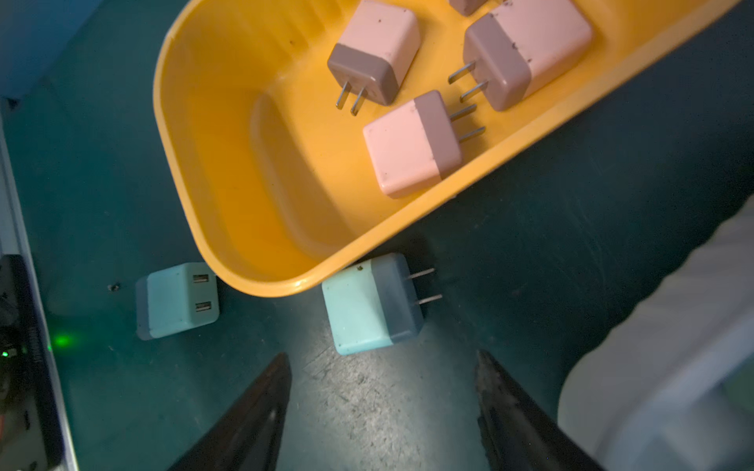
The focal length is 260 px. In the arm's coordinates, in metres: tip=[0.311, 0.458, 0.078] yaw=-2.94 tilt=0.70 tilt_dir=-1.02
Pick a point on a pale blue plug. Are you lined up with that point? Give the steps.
Pale blue plug: pixel (373, 303)
Spot straight below the gripper: (414, 340)
Gap right in the image ≈ -0.017 m
Gap up in the image ≈ 0.021 m
Image right, in the arm's axes = (cos(yaw), sin(yaw)) = (cos(-2.94), sin(-2.94)) = (-0.980, -0.200)
Image up, in the arm's axes = (-sin(yaw), cos(yaw)) = (0.200, -0.980)
Move = gap right × image right + gap up × image up = -0.017 × (-0.980, -0.200) + 0.021 × (0.200, -0.980) = (0.021, -0.017) m
Goal = tip + move = (0.311, 0.458) + (0.021, -0.017) = (0.332, 0.441) m
Distance to move = √(0.021² + (-0.017)²) = 0.027 m
Lined up (within 0.02 m)? 0.027 ≥ 0.02, so no
